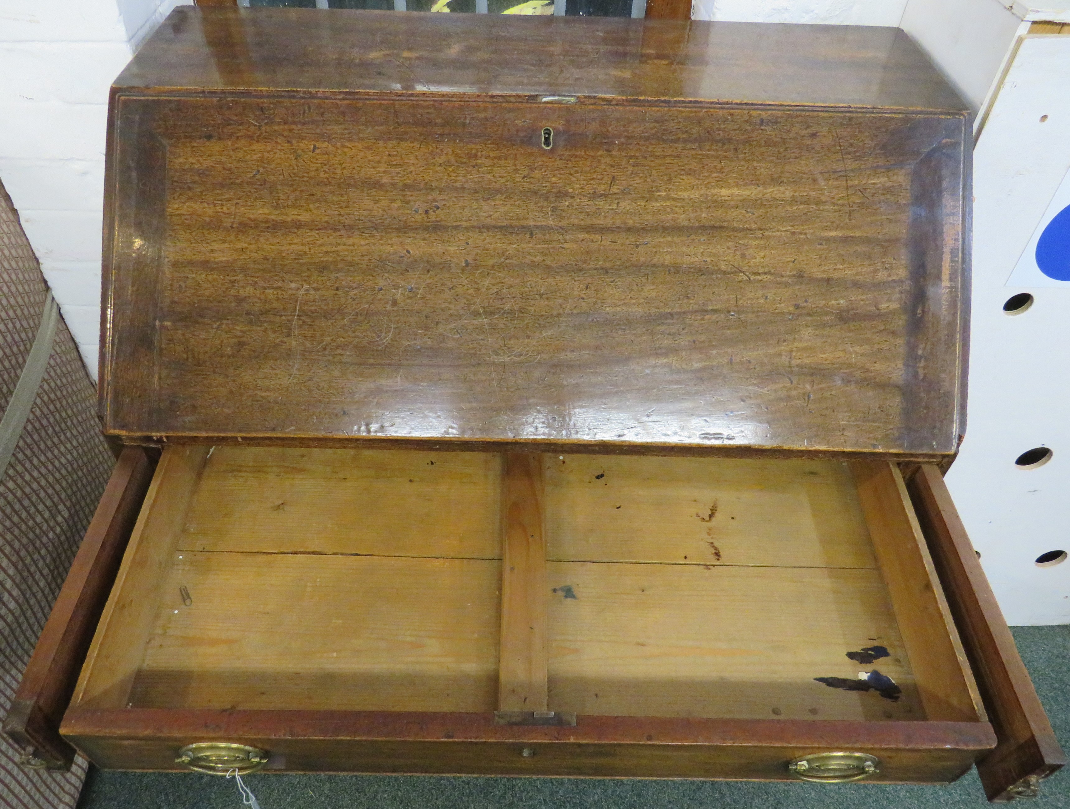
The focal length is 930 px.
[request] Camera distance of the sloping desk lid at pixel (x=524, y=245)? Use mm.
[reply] The sloping desk lid at pixel (x=524, y=245) is at a depth of 1003 millimeters.
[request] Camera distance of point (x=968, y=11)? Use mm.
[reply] Point (x=968, y=11) is at a depth of 1051 millimeters.
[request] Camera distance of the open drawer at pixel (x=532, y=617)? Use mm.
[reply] The open drawer at pixel (x=532, y=617) is at a depth of 993 millimeters.
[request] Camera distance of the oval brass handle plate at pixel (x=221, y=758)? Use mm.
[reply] The oval brass handle plate at pixel (x=221, y=758) is at a depth of 887 millimeters.
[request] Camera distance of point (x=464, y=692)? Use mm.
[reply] Point (x=464, y=692) is at a depth of 978 millimeters.
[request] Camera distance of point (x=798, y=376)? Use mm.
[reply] Point (x=798, y=376) is at a depth of 1002 millimeters.
